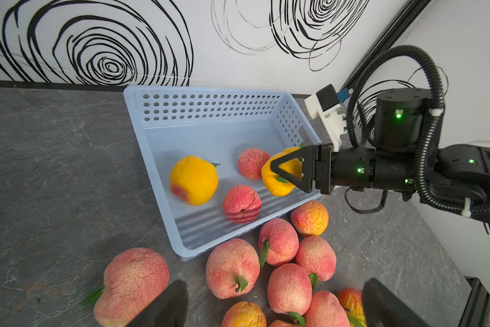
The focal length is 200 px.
Would an on-camera flash light the pink peach at x=242, y=203 less strongly than the red peach at x=136, y=277?
yes
If the red peach at x=136, y=277 is going to bump into the pink peach at x=242, y=203 by moving sideways, it has to move which way in the picture, right or left?
right
If the camera were pointing due north, would the pink peach at x=242, y=203 be west or east of the red peach at x=136, y=277?
east
If a scanner read this picture from top to bottom, which of the pink peach at x=242, y=203 or the red peach at x=136, y=277 would get scanned last?
the red peach
